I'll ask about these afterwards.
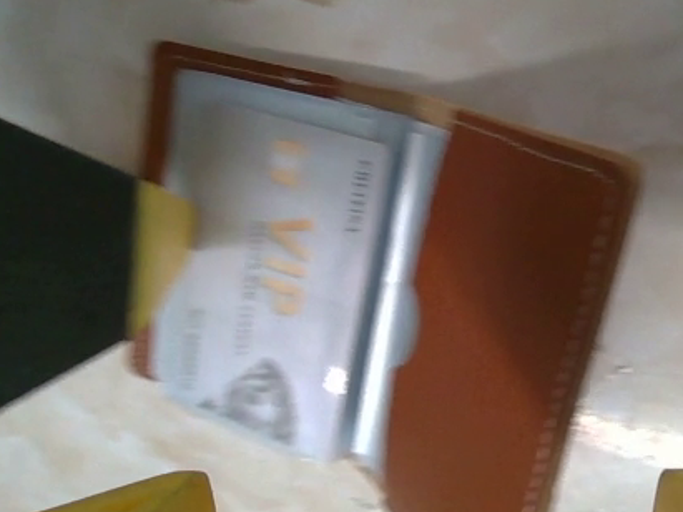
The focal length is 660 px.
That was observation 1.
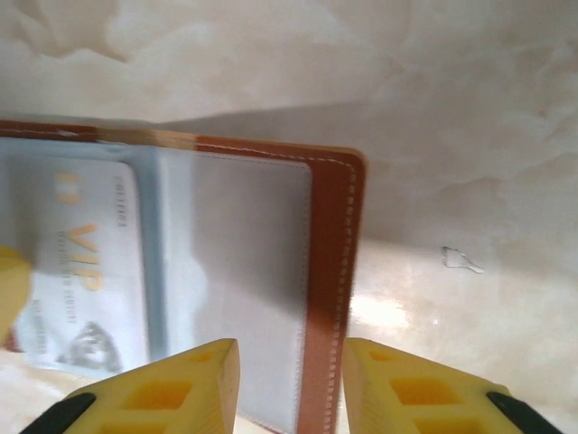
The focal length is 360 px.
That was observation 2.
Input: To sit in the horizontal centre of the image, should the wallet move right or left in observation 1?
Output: left
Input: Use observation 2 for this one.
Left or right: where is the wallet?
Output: left
